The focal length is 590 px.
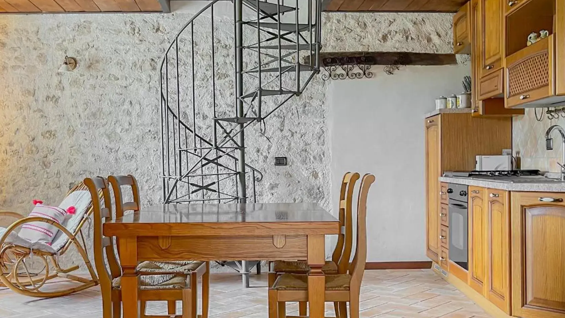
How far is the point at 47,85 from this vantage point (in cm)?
574

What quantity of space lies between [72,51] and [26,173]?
4.29 feet

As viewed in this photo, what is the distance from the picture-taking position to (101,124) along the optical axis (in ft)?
19.0

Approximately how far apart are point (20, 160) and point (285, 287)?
4002 mm

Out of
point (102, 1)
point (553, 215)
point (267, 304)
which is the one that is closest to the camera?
point (553, 215)

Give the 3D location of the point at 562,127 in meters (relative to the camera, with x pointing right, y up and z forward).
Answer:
(2.09, 0.23, 4.59)

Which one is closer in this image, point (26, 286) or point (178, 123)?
point (26, 286)

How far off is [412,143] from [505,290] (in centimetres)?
244

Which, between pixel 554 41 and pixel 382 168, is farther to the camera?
pixel 382 168

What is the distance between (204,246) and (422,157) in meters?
3.92

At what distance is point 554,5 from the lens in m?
4.14

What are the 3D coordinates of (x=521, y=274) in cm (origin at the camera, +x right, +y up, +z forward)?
(146, -71, 370)

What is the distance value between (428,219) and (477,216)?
145 centimetres

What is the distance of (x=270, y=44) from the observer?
5.93 meters

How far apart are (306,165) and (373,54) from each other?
1.28 meters

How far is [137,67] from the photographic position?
19.2 feet

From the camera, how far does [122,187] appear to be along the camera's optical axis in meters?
5.86

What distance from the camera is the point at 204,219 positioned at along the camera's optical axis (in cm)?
264

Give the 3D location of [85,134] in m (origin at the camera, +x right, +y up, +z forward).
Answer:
(-1.98, 0.24, 5.79)

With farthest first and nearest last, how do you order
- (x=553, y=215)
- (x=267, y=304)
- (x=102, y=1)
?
(x=102, y=1) > (x=267, y=304) > (x=553, y=215)

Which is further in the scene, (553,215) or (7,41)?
(7,41)

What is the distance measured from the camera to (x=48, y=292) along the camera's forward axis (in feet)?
15.4

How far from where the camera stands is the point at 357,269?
2.78m
